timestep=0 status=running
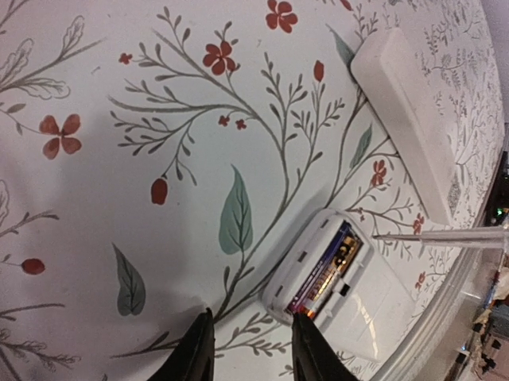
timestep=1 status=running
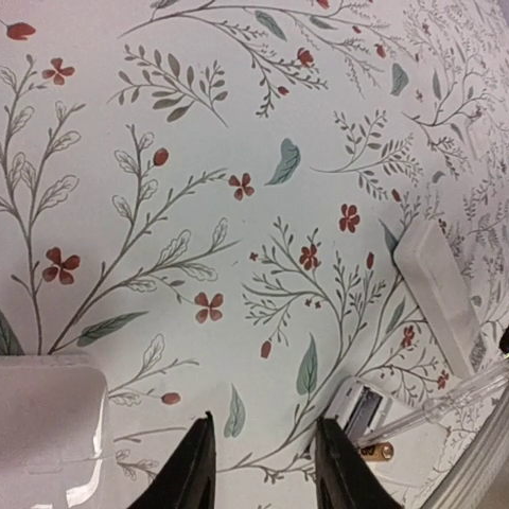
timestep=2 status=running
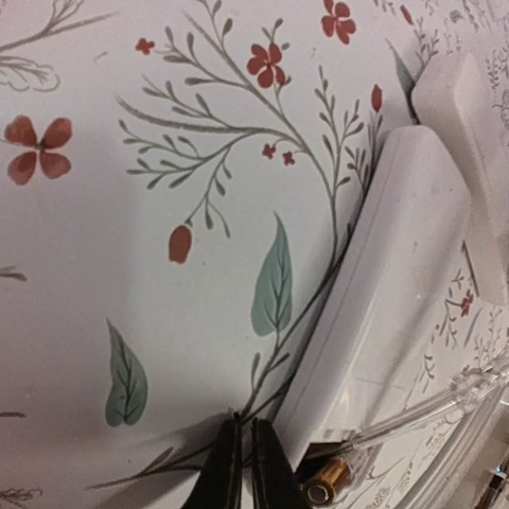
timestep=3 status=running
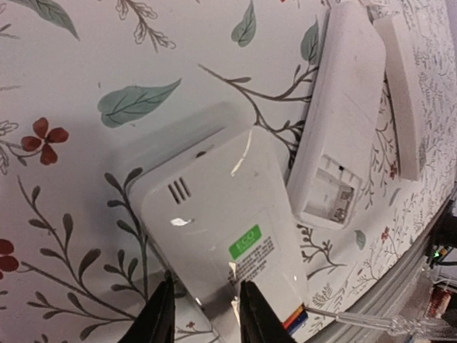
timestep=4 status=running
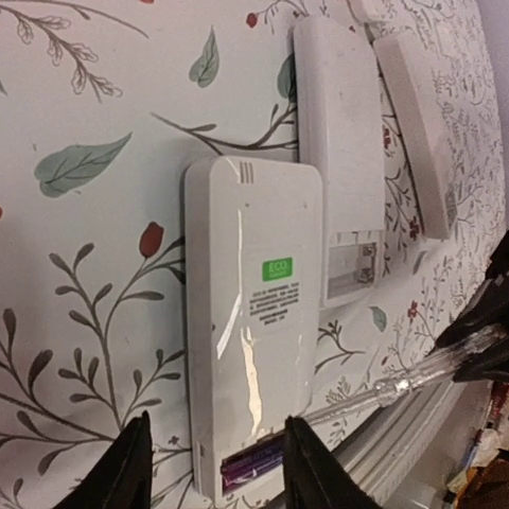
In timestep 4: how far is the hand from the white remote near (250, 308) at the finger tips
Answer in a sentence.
Distance is 4.2 centimetres.
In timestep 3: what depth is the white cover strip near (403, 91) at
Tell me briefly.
Roughly 16.7 centimetres.
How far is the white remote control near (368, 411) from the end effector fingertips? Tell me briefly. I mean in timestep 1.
Around 11.1 centimetres, I'd say.
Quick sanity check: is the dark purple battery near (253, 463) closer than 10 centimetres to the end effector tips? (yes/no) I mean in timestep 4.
Yes.
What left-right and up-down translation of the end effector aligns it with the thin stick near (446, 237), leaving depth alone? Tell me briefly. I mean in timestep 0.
7.7 centimetres right and 3.1 centimetres up.
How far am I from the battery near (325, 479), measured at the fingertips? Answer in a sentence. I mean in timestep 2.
The battery near (325, 479) is 3.4 centimetres away.
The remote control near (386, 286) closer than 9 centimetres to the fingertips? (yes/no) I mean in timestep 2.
Yes.
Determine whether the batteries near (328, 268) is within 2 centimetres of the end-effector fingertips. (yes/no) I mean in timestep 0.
No.
